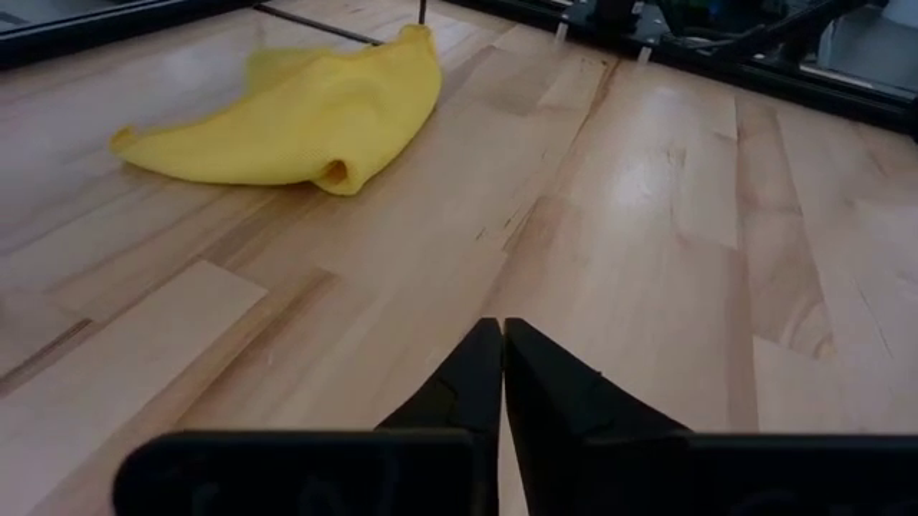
quick one: wrist camera frame, up or down for the fingers to point at the yellow cloth @ (x=330, y=113) Answer: up
Relative to the TCP, is the yellow cloth @ (x=330, y=113) off to the right? Answer: nope
Along the gripper's forward direction, how far do the fingertips have left to the yellow cloth @ (x=330, y=113)? Answer in millimeters. Answer: 217
